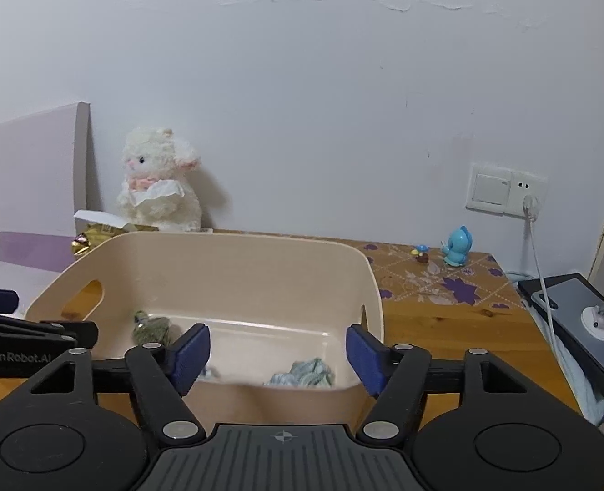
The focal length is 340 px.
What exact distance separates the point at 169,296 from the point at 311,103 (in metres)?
0.395

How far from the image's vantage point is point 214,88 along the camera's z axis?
56.4cm

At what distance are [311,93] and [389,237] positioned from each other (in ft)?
1.003

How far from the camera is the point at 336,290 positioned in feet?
1.217

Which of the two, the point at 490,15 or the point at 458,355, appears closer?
the point at 458,355

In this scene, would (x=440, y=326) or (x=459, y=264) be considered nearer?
(x=440, y=326)

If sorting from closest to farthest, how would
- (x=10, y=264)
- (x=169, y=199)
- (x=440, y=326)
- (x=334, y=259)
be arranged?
1. (x=334, y=259)
2. (x=440, y=326)
3. (x=169, y=199)
4. (x=10, y=264)

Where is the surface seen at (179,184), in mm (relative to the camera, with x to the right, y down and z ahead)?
(-213, -108, 564)

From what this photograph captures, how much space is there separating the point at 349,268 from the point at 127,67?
591 millimetres

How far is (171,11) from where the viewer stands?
1.638 ft

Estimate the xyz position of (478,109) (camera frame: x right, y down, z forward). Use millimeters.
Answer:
(321, -244, 519)

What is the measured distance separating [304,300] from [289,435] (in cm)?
33.3

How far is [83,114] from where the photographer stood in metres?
0.583

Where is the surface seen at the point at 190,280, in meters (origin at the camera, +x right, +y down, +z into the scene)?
(-0.134, 0.042, 0.391)

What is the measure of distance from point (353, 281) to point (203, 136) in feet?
1.404

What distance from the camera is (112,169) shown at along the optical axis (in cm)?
65.5

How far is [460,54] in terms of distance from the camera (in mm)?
482

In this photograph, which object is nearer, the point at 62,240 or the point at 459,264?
the point at 459,264

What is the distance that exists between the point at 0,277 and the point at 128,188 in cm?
62.0

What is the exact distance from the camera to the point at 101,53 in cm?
54.1

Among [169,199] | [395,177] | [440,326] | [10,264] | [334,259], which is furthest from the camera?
[10,264]

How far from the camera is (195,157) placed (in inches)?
21.28

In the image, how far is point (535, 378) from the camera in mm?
318
